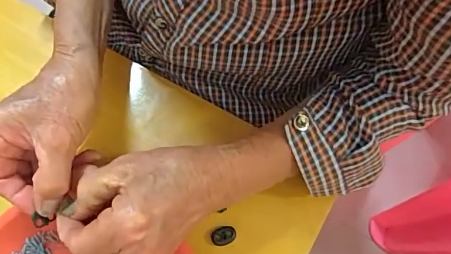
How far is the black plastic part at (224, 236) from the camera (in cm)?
35.1
